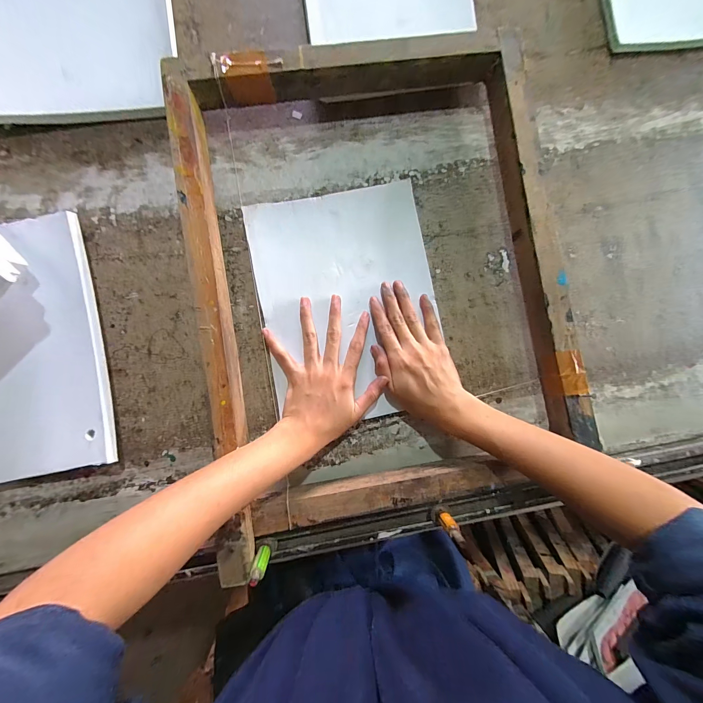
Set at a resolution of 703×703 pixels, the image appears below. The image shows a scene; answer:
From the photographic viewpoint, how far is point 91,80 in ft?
1.21

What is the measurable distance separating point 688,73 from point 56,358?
879 mm

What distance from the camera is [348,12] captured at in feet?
1.27

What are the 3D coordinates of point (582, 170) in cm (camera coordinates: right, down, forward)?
(30.4, -23.8, 40.8)

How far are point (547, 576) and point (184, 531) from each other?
1.01 m

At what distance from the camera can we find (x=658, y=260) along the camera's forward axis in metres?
0.40

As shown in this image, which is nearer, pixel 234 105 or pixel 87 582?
pixel 87 582

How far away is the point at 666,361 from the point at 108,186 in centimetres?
71.9

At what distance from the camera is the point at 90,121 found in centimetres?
37.4

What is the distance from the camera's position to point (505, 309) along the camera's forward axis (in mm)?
386

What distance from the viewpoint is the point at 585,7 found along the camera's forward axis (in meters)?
0.41

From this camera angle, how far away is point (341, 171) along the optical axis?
0.39 meters

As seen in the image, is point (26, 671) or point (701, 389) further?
point (701, 389)

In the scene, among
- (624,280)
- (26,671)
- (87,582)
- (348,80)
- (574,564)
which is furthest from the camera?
(574,564)

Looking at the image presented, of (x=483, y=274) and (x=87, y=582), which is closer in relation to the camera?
(x=87, y=582)

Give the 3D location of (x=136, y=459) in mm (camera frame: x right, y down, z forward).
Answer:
(-244, 123, 352)

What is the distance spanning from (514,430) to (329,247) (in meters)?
0.28

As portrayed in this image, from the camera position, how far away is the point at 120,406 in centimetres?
35.3

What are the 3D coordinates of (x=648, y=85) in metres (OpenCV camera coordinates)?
(0.404, -0.363, 0.423)

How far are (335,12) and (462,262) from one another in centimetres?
34.6

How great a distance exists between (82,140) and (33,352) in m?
0.26

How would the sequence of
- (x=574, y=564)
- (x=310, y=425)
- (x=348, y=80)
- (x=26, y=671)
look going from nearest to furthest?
1. (x=26, y=671)
2. (x=310, y=425)
3. (x=348, y=80)
4. (x=574, y=564)

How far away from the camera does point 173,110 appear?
32.9cm
